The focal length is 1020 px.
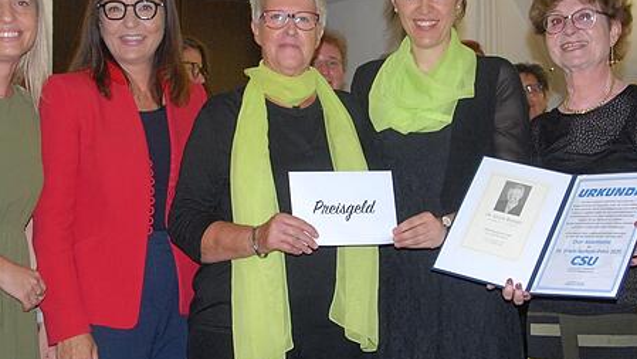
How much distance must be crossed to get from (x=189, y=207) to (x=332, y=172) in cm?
36

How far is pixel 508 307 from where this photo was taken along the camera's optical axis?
2672 mm

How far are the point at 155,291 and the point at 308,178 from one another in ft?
1.62

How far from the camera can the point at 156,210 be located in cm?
257

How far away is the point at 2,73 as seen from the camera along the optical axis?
8.20ft

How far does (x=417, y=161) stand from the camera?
104 inches

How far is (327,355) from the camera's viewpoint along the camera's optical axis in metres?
2.47

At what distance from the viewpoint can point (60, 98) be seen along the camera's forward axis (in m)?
2.54

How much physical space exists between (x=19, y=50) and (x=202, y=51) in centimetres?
228

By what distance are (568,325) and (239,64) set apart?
4.72 metres

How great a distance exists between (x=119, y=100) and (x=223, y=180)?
13.5 inches

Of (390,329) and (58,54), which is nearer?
(390,329)

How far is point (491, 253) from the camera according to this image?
98.2 inches

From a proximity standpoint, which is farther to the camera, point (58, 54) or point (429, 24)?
point (58, 54)

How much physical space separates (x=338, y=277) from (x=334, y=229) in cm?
15

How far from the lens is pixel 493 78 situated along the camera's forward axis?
106 inches

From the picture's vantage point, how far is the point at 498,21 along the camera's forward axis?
652cm

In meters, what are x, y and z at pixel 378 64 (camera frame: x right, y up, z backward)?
(0.16, 0.32, -2.86)

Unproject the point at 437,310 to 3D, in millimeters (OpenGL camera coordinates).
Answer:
(302, -332, -2612)

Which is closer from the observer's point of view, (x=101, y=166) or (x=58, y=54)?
(x=101, y=166)

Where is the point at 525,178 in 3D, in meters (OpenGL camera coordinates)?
(0.51, 0.00, -2.53)
